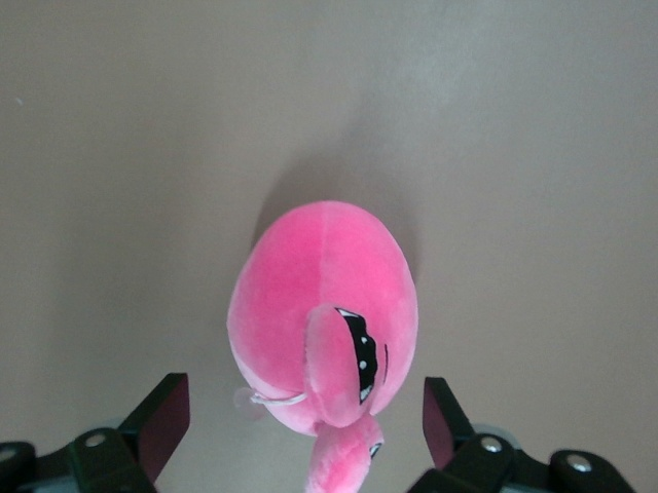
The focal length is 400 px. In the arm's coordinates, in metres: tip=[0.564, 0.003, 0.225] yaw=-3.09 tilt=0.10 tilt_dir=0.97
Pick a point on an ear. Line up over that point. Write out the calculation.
Ear: pixel (330, 365)
Spot straight below the gripper: (315, 365)
Error right in the picture ~ 0.007 m
Error up in the picture ~ 0.001 m
Picture right, in the arm's axes = (cos(yaw), sin(yaw)) = (cos(-3.09), sin(-3.09)) = (-0.999, -0.052)
Picture up, in the arm's axes = (-sin(yaw), cos(yaw)) = (0.052, -0.999)
Move = error right * picture right + error up * picture up = 0.007 * (-0.999, -0.052) + 0.001 * (0.052, -0.999) = (-0.007, -0.001) m
Goal = tip + move = (0.564, 0.003) + (-0.007, -0.001) = (0.557, 0.002) m
Length of the move = sqrt((-0.007)**2 + (-0.001)**2) = 0.007 m
Lined up already (within 0.02 m)? 0.007 < 0.02, so yes
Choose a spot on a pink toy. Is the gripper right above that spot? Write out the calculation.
Pink toy: pixel (323, 310)
Spot straight below the gripper: (315, 365)
Error right in the picture ~ 0.002 m
Error up in the picture ~ 0.020 m
Picture right, in the arm's axes = (cos(yaw), sin(yaw)) = (cos(-3.09), sin(-3.09)) = (-0.999, -0.052)
Picture up, in the arm's axes = (-sin(yaw), cos(yaw)) = (0.052, -0.999)
Move = error right * picture right + error up * picture up = 0.002 * (-0.999, -0.052) + 0.020 * (0.052, -0.999) = (-0.001, -0.020) m
Goal = tip + move = (0.564, 0.003) + (-0.001, -0.020) = (0.563, -0.017) m
Length of the move = sqrt((-0.001)**2 + (-0.020)**2) = 0.02002 m
Lined up (within 0.02 m)? 0.02002 >= 0.02, so no
